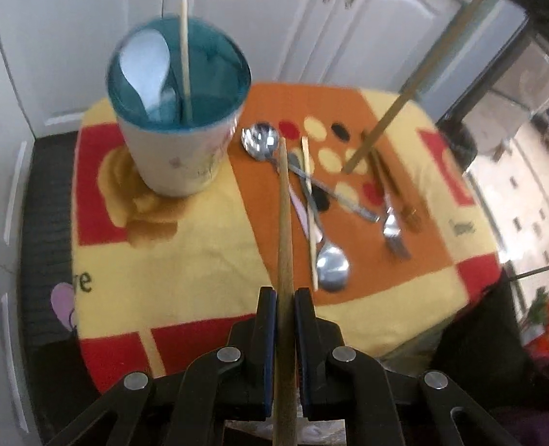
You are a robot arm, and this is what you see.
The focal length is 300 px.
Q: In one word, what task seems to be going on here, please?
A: Sorting
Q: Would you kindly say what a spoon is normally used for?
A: A spoon is normally used for eating, stirring or serving food.
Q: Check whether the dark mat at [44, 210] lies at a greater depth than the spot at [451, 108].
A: no
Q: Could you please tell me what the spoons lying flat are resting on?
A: The spoons are lying on a patterned surface coloured red, orange and yellow.
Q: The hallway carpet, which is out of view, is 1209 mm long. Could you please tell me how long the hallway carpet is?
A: 1209 mm
